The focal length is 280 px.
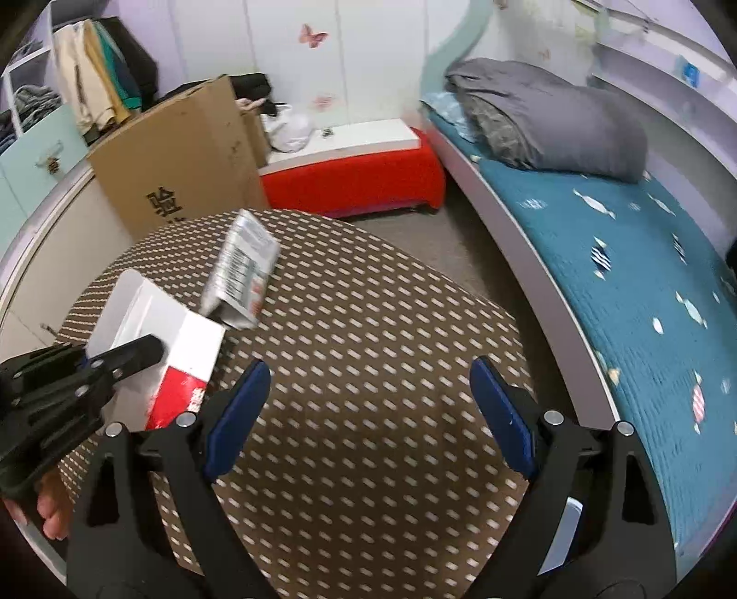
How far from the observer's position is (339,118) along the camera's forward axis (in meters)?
1.234

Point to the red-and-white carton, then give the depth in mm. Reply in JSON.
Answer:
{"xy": [161, 364], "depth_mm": 137}

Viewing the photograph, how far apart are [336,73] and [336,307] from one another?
1309 mm

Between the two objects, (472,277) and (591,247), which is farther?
(472,277)

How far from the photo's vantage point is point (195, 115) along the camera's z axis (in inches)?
20.41

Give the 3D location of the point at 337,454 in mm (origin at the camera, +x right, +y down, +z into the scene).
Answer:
(-19, 98, 142)

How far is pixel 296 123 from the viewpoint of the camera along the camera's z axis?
105.2cm

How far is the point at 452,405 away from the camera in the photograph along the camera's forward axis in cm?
15.5

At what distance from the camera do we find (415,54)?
1.006m

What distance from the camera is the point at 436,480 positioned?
128 millimetres

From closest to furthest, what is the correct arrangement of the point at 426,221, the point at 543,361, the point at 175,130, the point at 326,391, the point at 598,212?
1. the point at 326,391
2. the point at 175,130
3. the point at 598,212
4. the point at 543,361
5. the point at 426,221

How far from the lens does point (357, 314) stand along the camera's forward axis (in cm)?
20.2

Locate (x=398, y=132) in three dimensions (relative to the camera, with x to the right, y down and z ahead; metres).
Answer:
(0.124, -0.680, 1.143)

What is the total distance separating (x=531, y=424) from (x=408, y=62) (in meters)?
1.466

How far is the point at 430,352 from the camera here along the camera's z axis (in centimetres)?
17.9

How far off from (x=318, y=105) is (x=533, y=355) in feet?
4.619

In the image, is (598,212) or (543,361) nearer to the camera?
(598,212)

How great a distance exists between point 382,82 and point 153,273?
1318mm
